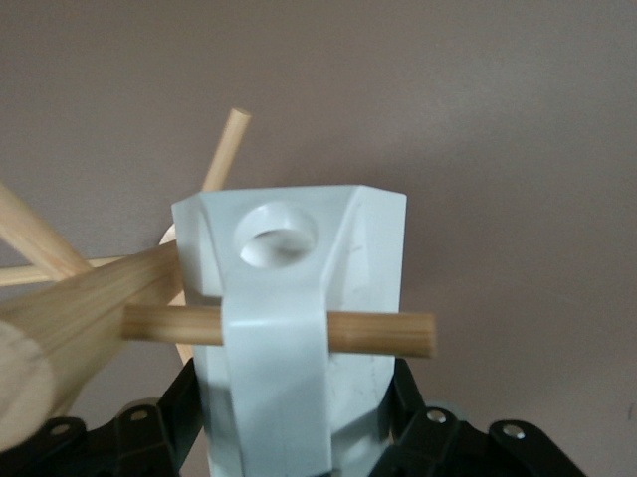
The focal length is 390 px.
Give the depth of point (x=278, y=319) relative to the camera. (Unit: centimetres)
Estimated at 9.2 cm.

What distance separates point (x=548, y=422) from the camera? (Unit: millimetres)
Point (x=548, y=422) sits about 424 mm away.

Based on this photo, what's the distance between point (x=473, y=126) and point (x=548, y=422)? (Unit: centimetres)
~33.4 cm

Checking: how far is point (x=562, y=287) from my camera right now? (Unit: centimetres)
About 41.1 cm.

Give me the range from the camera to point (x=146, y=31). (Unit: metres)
Depth: 0.331 m.

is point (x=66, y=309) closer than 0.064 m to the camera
no

